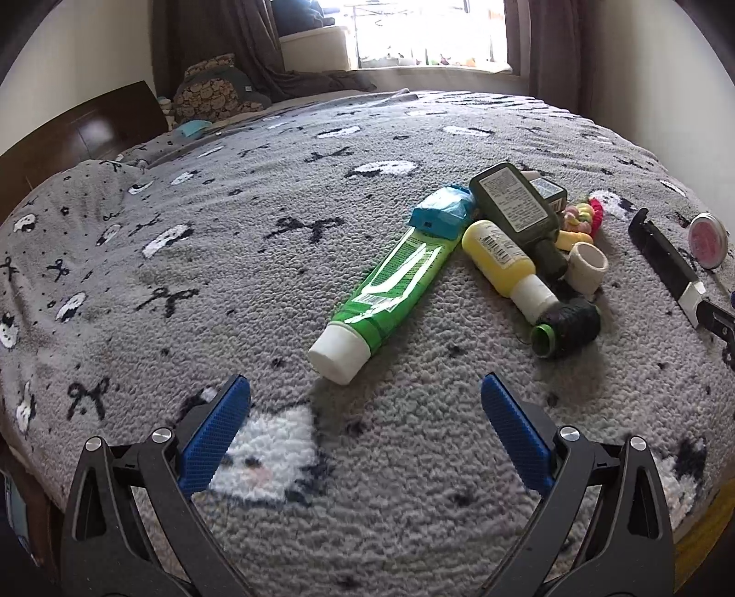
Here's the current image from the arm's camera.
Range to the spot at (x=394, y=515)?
Approximately 96 mm.
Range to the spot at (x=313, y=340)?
Approximately 170 mm.
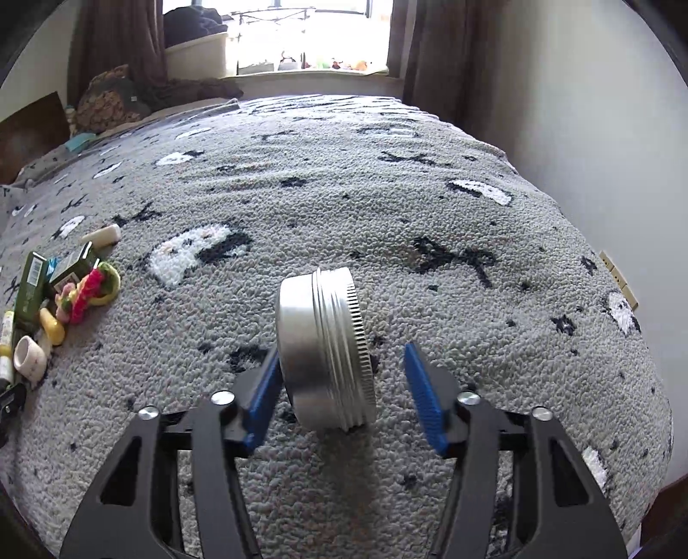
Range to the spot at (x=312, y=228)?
Approximately 221 mm.
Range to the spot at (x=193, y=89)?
Approximately 984 mm.
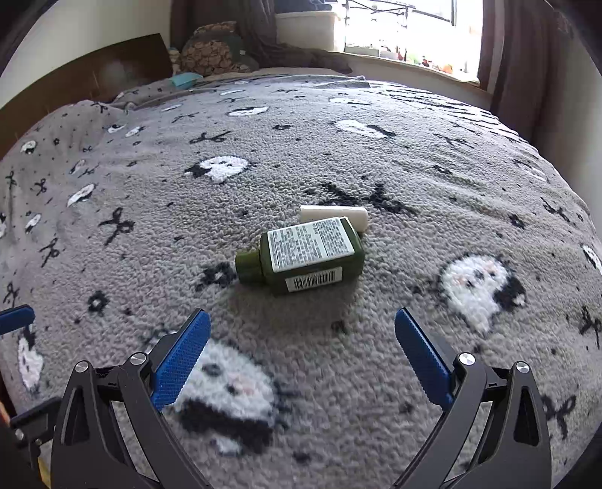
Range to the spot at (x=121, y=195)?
Approximately 258 mm.
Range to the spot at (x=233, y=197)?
Approximately 220 mm.
